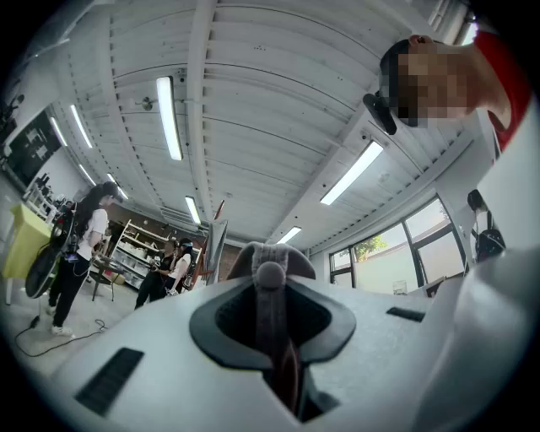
The camera is separated from the coat rack at 213,245 by 0.79 meters.
The spot at pixel 315,190 lies at roughly 2.30 meters from the camera.
The z-distance from the camera to the spot at pixel 174,129 is 1.20 meters.
The depth of the spot at pixel 212,207 minus the depth of the spot at pixel 187,196 comes out to 0.84 meters.
From the camera's viewpoint, the closer of the spot at pixel 310,119 and the spot at pixel 165,175 is the spot at pixel 310,119.
